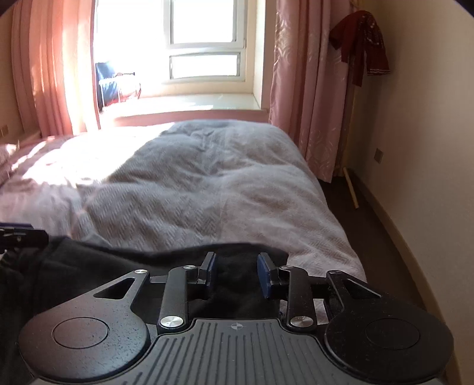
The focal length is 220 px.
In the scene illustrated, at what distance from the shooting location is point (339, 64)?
1056 millimetres

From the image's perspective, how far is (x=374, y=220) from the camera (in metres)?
1.32

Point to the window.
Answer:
(203, 37)

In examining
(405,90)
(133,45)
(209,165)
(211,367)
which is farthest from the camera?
(133,45)

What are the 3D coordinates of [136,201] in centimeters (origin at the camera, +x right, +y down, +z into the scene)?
(-21.2, -0.2, 44.3)

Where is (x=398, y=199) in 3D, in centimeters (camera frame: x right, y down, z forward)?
(104.7, -1.7, 111.5)

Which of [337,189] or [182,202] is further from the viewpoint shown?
[337,189]

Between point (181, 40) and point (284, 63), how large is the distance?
1258mm

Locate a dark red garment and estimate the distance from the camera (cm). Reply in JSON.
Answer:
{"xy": [361, 43], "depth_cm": 90.5}

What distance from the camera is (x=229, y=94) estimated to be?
1.97 meters

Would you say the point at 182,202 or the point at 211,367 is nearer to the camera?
the point at 211,367

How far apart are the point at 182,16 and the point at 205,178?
6.776 ft

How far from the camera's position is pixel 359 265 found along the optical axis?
0.29 m

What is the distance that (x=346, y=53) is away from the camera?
978mm

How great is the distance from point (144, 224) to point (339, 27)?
4.800ft

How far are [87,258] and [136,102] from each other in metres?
2.14

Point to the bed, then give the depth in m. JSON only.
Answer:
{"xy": [206, 189], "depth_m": 0.470}

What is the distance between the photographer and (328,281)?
8.2cm

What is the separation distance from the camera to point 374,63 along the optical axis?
0.96 meters

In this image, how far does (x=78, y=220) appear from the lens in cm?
39.6
